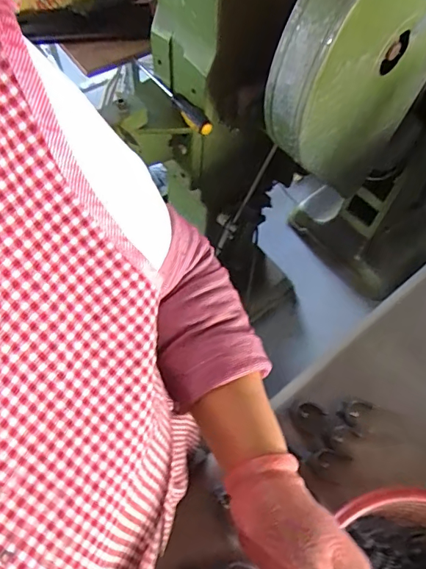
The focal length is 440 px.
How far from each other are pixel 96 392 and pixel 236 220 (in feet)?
2.96

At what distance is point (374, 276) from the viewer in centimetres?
154.4

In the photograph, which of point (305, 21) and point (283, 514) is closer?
point (283, 514)

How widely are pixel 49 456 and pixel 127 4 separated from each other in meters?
1.18

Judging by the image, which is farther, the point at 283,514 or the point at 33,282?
the point at 283,514

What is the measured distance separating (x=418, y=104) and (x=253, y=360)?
1.08 m

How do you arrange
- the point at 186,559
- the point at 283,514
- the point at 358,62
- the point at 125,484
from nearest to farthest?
the point at 125,484 < the point at 283,514 < the point at 186,559 < the point at 358,62

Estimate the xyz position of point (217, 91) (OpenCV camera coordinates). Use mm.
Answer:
(9, -351, 809)

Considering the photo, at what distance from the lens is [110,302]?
0.23 meters

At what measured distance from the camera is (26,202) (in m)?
0.20

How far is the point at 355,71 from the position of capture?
0.64 m

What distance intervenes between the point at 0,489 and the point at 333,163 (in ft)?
2.47

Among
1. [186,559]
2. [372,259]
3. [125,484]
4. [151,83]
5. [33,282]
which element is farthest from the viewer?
[372,259]

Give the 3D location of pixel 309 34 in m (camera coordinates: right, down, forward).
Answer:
(0.123, -0.317, 0.564)

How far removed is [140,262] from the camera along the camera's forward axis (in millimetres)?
232

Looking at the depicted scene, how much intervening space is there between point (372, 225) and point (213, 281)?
1.25 metres

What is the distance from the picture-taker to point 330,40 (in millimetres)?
551

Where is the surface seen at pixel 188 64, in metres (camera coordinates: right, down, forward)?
(-0.042, -0.374, 0.756)

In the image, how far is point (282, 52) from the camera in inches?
23.44

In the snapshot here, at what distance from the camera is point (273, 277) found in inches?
60.67

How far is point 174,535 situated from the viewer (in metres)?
0.56

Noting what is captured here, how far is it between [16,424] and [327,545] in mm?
197

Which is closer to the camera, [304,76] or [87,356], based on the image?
[87,356]
